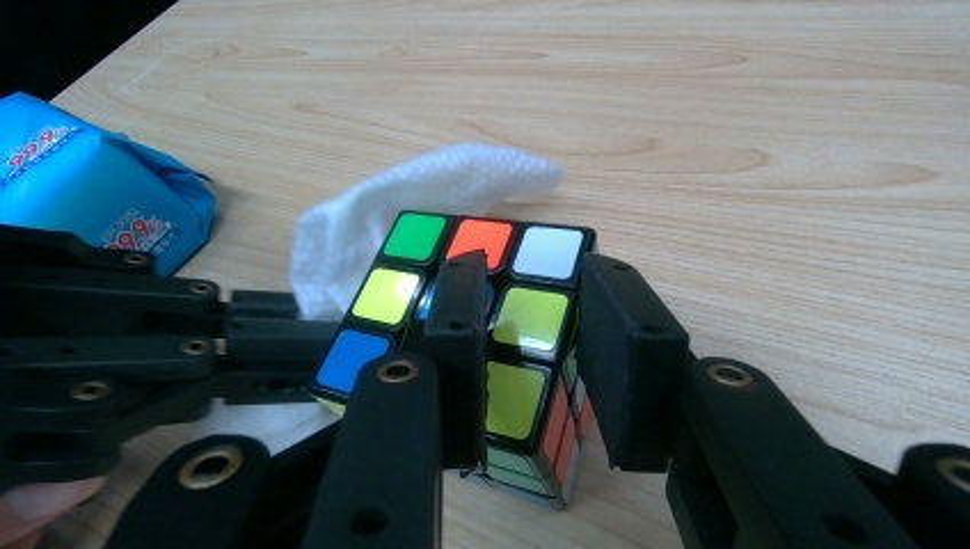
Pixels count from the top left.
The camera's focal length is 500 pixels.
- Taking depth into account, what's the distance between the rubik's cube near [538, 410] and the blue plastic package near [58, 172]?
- Roughly 21.3 centimetres
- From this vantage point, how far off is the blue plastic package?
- Roughly 19.4 centimetres
